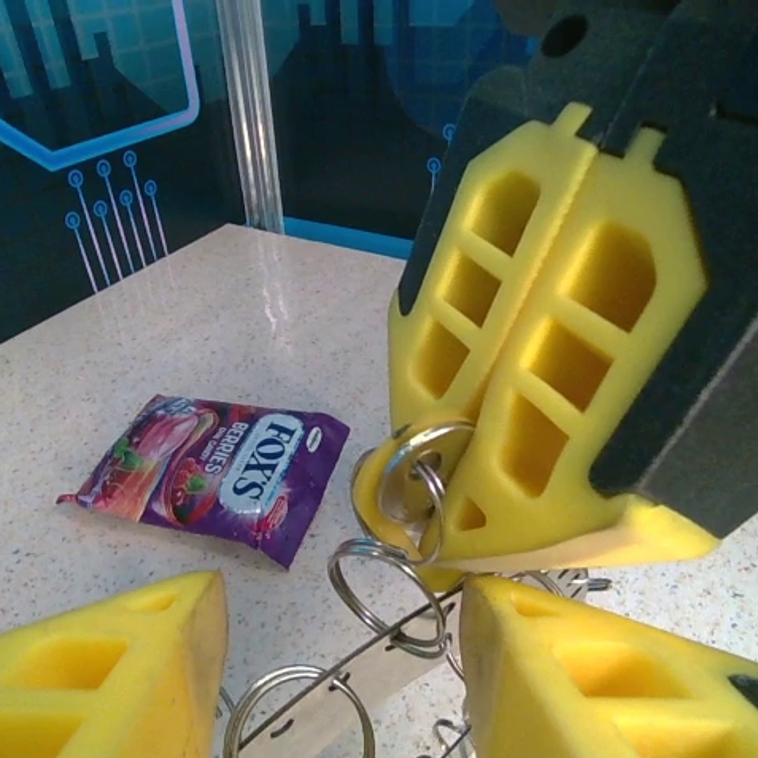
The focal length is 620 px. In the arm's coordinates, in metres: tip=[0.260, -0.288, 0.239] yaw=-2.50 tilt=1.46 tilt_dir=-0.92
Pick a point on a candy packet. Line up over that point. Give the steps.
Candy packet: pixel (215, 474)
Spot straight below the gripper: (347, 673)
Error right in the image: about -0.093 m
Error up in the image: about 0.241 m
Image right, in the arm's axes = (cos(yaw), sin(yaw)) = (cos(-2.50), sin(-2.50)) = (-0.801, -0.598)
Image up, in the arm's axes = (-sin(yaw), cos(yaw)) = (0.598, -0.801)
Move = error right * image right + error up * image up = -0.093 * (-0.801, -0.598) + 0.241 * (0.598, -0.801) = (0.219, -0.137) m
New position = tip + move = (0.260, -0.288) + (0.219, -0.137) = (0.479, -0.425) m
Length of the move = sqrt(0.219^2 + (-0.137)^2) = 0.258 m
Already lined up (within 0.02 m)? 0.258 >= 0.02, so no
